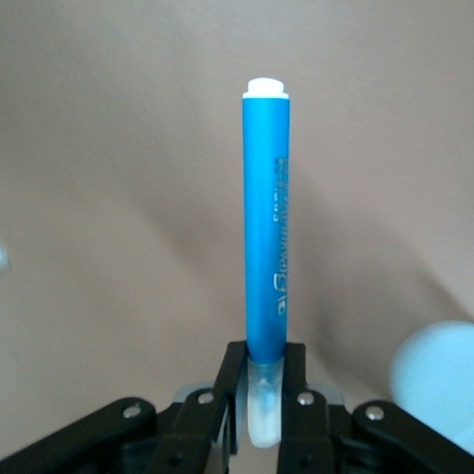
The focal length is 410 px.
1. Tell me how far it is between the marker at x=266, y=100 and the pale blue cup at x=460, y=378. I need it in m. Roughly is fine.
about 0.16 m
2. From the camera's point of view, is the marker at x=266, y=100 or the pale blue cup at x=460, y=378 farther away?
the pale blue cup
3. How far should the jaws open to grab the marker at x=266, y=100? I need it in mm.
about 14 mm
